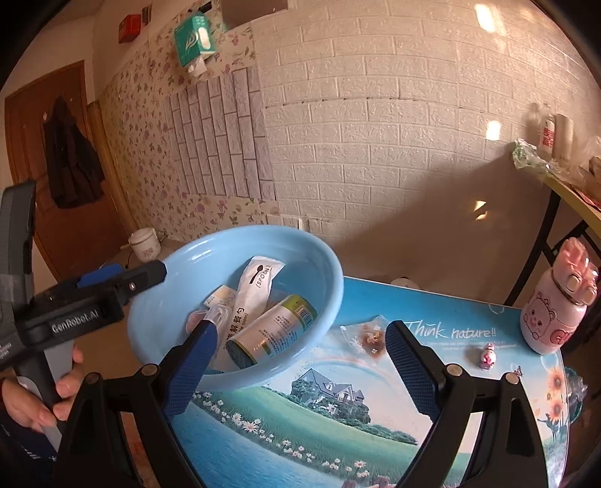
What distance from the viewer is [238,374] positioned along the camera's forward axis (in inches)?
5.89

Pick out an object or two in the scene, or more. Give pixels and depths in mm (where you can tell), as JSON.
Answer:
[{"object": "pink bear bottle", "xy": [556, 308]}, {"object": "picture-printed table", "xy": [338, 413], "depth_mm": 196}, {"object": "yellow-labelled bottle", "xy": [274, 330], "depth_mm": 207}]

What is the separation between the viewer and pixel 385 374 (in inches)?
8.88

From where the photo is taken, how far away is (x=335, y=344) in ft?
0.887

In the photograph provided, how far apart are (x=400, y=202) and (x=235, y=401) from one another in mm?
768

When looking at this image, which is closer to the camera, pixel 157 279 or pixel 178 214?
pixel 157 279

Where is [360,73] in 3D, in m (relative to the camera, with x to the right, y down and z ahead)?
(0.187, -0.581, 0.530)

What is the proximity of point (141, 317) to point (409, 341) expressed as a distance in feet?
0.874

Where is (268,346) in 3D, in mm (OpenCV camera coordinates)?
(-29, 80, 195)

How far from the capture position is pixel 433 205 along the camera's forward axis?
0.693 metres

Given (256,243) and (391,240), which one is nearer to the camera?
(256,243)

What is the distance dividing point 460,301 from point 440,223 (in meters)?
0.526

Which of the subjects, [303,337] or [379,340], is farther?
[379,340]

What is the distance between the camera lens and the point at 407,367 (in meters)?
0.084

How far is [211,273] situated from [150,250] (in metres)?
1.532

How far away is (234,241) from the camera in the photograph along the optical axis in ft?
1.131

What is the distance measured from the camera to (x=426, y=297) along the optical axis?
12.37 inches

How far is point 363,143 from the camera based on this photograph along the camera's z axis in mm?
680
